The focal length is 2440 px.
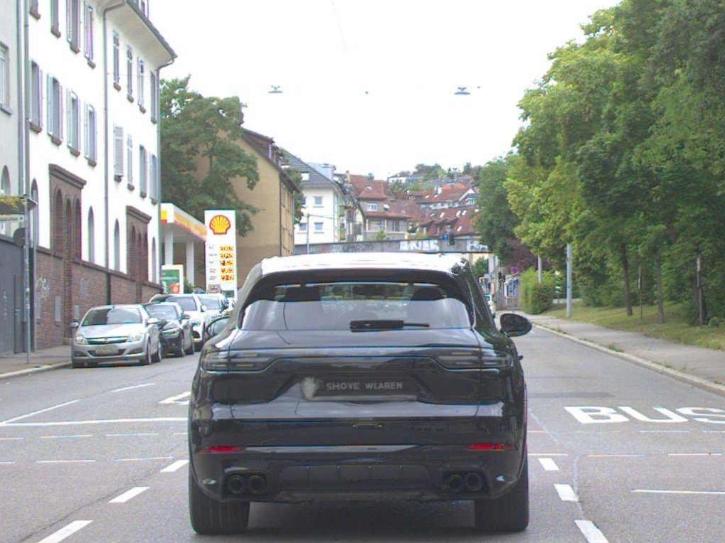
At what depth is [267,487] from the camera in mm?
13524

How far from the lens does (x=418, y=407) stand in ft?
43.2

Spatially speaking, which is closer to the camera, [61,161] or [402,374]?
[402,374]

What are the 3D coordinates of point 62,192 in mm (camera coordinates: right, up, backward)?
(-8115, 2122, -66436)

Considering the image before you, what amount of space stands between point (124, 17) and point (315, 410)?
66.6 meters

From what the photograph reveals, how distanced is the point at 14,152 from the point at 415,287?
47169mm

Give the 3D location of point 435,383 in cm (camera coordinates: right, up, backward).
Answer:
(40, -60, -1318)

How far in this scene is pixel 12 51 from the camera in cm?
5939

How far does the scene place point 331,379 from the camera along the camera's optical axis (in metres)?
13.2

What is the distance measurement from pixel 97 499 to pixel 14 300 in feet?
141

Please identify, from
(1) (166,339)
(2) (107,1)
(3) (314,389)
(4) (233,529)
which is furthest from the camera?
(2) (107,1)

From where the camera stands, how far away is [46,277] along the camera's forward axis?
63.2m

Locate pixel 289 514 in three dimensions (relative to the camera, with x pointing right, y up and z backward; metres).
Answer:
(-0.41, -1.33, -13.50)

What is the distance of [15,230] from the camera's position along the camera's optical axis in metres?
58.9

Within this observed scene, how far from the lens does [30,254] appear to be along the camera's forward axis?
61044 mm

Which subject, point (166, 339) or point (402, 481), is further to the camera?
point (166, 339)

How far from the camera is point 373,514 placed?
1373cm

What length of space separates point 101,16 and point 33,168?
12.8 metres

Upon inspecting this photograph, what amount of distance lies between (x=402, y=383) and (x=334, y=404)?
0.39m

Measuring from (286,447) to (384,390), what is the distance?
61 cm

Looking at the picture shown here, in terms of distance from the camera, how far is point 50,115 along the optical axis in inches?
2537

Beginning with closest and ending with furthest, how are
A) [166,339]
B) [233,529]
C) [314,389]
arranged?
[314,389] → [233,529] → [166,339]
